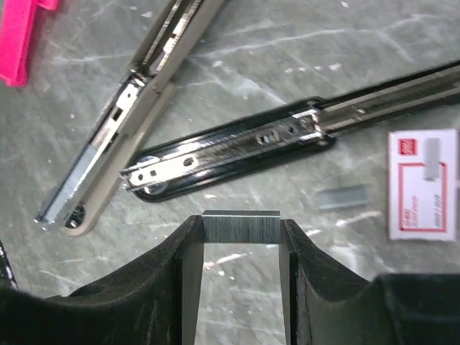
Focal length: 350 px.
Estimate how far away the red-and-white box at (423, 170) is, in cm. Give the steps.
Real size: about 6.7 cm
Edge pixels: (423, 131), (423, 239)
Size in pixels = 239 - 131 = 108 px
Depth = focal length * real size / size in pixels = 350 * 6.7 / 108 = 21.7 cm
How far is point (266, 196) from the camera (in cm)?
25.3
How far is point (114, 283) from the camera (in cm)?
7.9
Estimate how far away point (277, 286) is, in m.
0.26
